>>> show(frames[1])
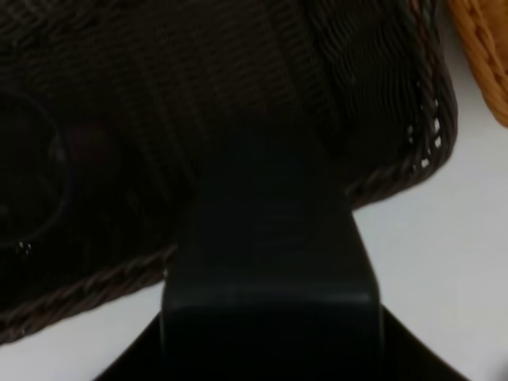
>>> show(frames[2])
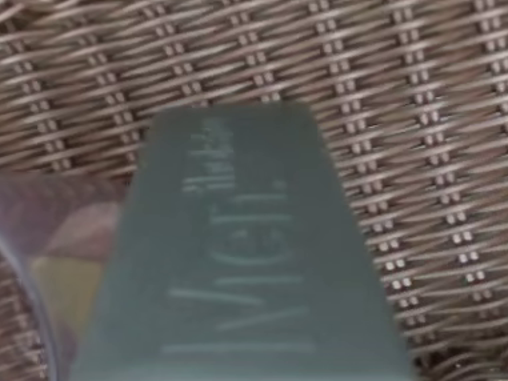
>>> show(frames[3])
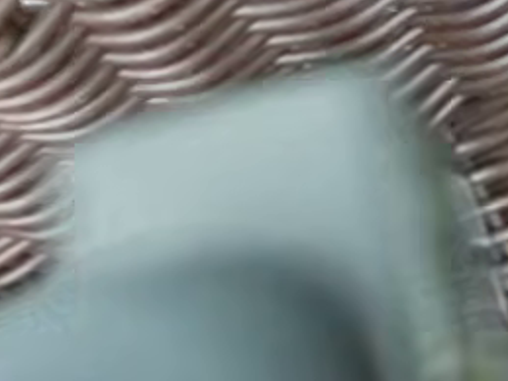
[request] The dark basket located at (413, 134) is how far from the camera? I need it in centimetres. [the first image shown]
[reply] 24.1 centimeters
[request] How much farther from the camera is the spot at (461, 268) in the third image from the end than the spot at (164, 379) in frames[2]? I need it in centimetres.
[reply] 24.7 centimeters
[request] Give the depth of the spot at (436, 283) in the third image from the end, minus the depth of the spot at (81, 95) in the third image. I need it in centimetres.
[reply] 14.3 centimeters
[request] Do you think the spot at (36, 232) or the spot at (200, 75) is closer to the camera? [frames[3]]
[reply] the spot at (200, 75)
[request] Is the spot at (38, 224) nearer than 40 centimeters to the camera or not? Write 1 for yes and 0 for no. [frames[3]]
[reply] 1
